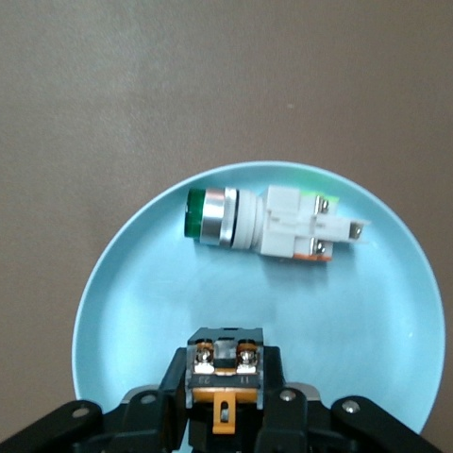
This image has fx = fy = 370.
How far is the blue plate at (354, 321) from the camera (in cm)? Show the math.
Physical size ≈ 17.6 cm
Edge pixels: (89, 279), (440, 303)
Size in the image = √((440 - 89)² + (303 - 279)²) = 352 px
Distance from the camera = focal length × physical size / size in the image = 370 × 17.6 / 352 = 18.5 cm
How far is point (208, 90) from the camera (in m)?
0.190
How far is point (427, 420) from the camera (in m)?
0.210
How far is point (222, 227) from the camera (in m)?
0.163
